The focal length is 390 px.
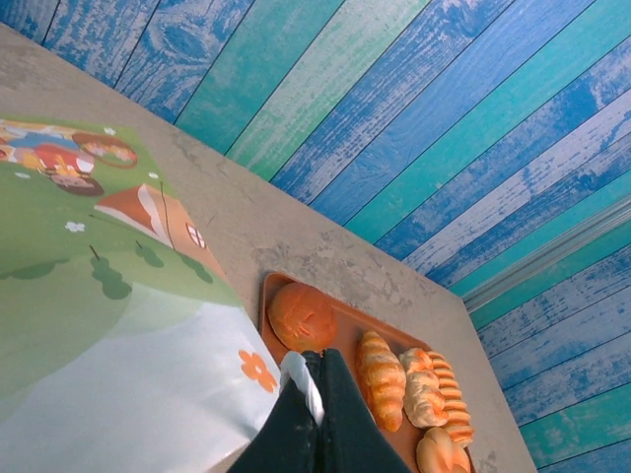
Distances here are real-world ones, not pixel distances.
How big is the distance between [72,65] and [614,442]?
1.071 meters

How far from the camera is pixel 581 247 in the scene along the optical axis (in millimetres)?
879

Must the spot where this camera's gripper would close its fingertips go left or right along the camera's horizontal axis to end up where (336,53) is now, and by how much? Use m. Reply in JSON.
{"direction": "right", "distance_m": 0.029}

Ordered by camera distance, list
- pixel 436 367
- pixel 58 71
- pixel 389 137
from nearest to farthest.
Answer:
pixel 58 71
pixel 436 367
pixel 389 137

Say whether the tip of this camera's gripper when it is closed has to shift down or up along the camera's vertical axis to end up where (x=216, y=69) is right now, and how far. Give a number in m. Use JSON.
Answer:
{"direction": "up", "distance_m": 0.280}

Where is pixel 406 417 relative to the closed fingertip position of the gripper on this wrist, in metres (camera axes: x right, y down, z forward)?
(0.124, 0.218, 0.438)

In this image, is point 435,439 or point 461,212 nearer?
point 435,439

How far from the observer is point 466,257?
92.2 centimetres

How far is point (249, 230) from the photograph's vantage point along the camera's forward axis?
563mm

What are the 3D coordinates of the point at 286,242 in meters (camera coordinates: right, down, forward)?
(-0.048, 0.009, 0.606)

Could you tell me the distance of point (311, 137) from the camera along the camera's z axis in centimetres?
66.1

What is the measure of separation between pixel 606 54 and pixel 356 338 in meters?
0.607

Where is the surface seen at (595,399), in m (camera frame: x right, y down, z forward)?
(0.539, 0.314, 0.735)

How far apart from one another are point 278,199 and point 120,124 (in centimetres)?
26.7

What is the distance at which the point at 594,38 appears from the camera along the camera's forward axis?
0.596 metres

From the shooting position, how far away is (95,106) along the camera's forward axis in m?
0.496

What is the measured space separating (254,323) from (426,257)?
1.836 ft

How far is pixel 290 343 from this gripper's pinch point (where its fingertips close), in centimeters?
37.0

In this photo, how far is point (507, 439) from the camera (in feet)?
2.301

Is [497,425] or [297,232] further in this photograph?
[497,425]

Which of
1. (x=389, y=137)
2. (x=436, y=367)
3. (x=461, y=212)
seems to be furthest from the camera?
(x=461, y=212)

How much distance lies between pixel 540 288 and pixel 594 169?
294 millimetres

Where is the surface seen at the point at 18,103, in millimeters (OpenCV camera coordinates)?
(-327, -146, 416)

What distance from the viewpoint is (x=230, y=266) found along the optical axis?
19.27 inches

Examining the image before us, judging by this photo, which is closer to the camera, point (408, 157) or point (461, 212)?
point (408, 157)

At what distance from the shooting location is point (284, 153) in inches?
26.49

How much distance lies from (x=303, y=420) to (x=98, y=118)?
21.19 inches
